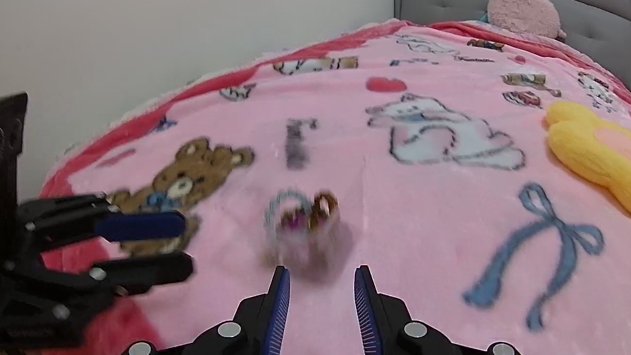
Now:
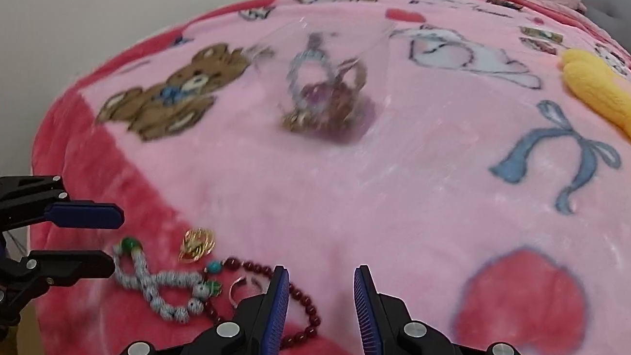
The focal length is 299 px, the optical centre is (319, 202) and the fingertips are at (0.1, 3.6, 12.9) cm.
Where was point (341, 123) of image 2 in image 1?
[320, 263]
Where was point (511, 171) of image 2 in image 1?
[484, 294]
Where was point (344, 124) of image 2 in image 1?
[322, 263]
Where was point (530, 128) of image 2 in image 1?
[509, 231]
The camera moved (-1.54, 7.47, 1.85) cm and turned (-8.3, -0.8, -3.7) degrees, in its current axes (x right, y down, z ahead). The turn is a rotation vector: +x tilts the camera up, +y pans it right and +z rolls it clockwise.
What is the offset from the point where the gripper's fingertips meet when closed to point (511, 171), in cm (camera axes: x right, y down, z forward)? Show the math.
Same point in image 1: (484, 294)
Lens distortion: too large to triangulate
Estimated depth ≈ 19.0 cm
Right of the camera ≈ 14.4 cm
Down from the camera ≈ -2.3 cm
From the fingertips = (right, down, depth) - fingertips = (14.4, -2.3, 19.0) - (0.1, 3.6, 12.9) = (14.3, -5.9, 6.1) cm
Would closing now pinch that exact spot? no
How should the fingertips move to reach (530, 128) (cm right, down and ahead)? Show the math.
Same point in image 1: (509, 231)
Lens distortion: too large to triangulate
Estimated depth ≈ 22.7 cm
Right of the camera ≈ 20.2 cm
Down from the camera ≈ -7.1 cm
From the fingertips = (right, down, depth) - fingertips = (20.2, -7.1, 22.7) - (0.1, 3.6, 12.9) = (20.1, -10.7, 9.8) cm
Would closing now pinch that exact spot? no
